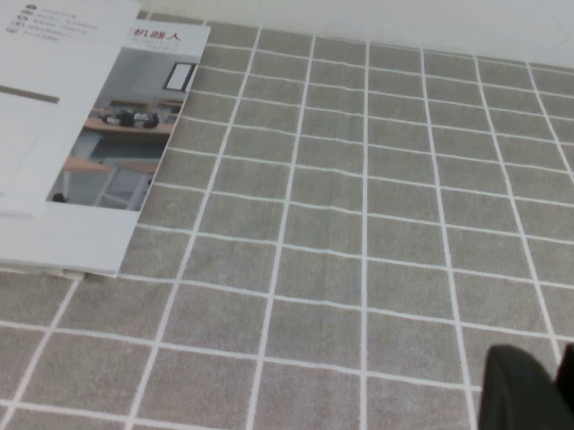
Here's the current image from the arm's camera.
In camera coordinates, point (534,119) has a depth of 48.9 centimetres.
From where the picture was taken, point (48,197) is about 33.8 centimetres away.
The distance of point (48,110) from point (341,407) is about 26.0 centimetres.
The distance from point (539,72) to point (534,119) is 8.6 centimetres.
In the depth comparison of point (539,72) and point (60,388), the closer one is point (60,388).
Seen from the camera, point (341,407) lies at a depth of 27.5 centimetres.
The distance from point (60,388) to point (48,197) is 11.4 centimetres.
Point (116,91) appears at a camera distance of 42.9 centimetres.
